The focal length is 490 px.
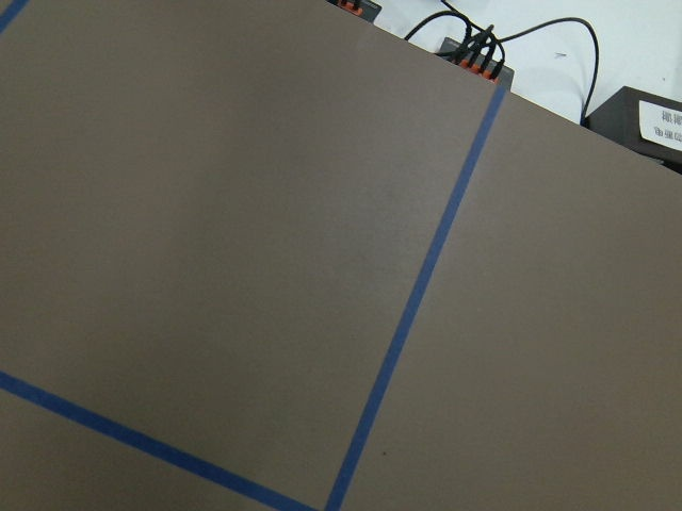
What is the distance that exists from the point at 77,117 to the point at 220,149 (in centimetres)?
11.3

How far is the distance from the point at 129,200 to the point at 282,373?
0.176 meters

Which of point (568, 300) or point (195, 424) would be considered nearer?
point (195, 424)

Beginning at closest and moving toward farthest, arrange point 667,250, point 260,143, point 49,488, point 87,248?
point 49,488 → point 87,248 → point 260,143 → point 667,250

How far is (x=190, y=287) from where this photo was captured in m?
0.367

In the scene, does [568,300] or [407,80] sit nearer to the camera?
[568,300]

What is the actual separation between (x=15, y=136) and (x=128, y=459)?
10.06 inches

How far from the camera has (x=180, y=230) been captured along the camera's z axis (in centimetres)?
37.7

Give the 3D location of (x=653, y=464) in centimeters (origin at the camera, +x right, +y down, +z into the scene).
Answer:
(24.7, 16.8, 39.0)

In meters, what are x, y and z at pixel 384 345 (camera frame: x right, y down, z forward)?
(0.032, 0.071, 0.379)

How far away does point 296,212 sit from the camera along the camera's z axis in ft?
1.303

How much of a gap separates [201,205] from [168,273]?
0.191ft

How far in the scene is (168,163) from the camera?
1.280ft

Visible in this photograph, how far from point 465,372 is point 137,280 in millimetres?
257

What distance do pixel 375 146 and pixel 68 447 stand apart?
1.053 feet

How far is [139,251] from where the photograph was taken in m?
0.368

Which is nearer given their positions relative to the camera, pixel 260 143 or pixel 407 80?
pixel 260 143

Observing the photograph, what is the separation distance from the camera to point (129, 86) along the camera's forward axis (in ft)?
1.321

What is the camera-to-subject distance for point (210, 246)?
14.88 inches

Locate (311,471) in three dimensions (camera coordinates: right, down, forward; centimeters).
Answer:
(-2.2, 15.3, 34.6)

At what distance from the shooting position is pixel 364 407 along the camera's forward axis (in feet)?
1.194

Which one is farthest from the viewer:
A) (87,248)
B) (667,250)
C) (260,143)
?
(667,250)

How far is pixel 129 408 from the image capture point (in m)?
0.337
